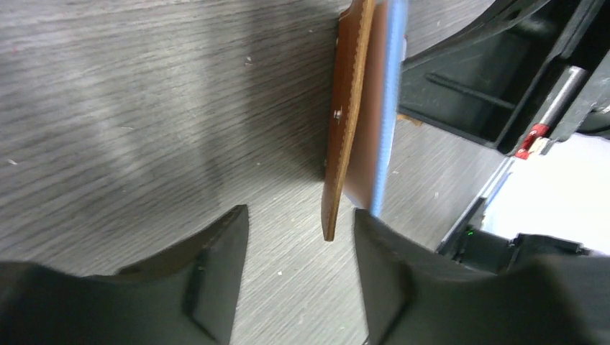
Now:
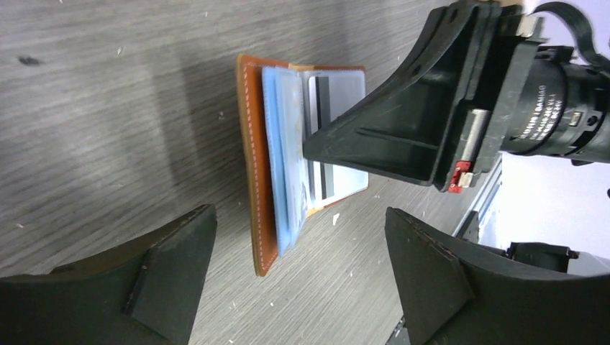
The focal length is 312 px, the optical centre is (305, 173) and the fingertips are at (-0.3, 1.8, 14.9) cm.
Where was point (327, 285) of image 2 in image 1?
[336, 258]
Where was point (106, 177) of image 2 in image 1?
[115, 116]
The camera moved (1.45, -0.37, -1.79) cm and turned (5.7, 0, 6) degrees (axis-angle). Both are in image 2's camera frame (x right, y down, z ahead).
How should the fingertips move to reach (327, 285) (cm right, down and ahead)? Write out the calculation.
Match in image 1: (336, 258)
Lens distortion: small
With the camera's turn undone = (336, 258) rotated by (-5.7, 0, -6) degrees = (348, 288)
Shift in x = 348 - 327 = 21 px
Pixels from centre = 348 - 305 = 43 px
Depth = (focal length * move right - pixels from centre * move ahead) / shift = (312 * 1.45 - 43 * (-1.79)) / 21 = (452.4 - (-76.97)) / 21 = 529.37 / 21 = 25.2 cm
Right of the camera: about 1.8 cm
Down from the camera: about 9.2 cm
Offset = (right, down, depth) - fingertips = (1.8, 9.2, 25.2) - (-0.3, 1.8, 14.9) = (2.1, 7.4, 10.3) cm
Between the fingers? no
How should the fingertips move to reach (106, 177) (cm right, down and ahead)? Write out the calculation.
Match in image 1: (115, 116)
Lens distortion: small
With the camera's turn undone = (115, 116) rotated by (-5.7, 0, -6) degrees = (114, 167)
Shift in y = 167 - 177 = -10 px
Pixels from centre = 167 - 173 = -6 px
Depth = (focal length * move down - pixels from centre * move ahead) / shift = (312 * (-0.37) - (-6) * (-1.79)) / (-10) = (-115.44 - 10.74) / (-10) = -126.18 / (-10) = 12.6 cm
Right of the camera = (x - centre x) * depth / focal length = (106 - 305) * 12.6 / 312 = -8.0 cm
Down from the camera = (y - centre y) * depth / focal length = (177 - 173) * 12.6 / 312 = 0.2 cm
Offset = (right, down, depth) - fingertips = (-8.0, 0.2, 12.6) - (-0.3, 1.8, 14.9) = (-7.7, -1.6, -2.3) cm
Between the fingers? no
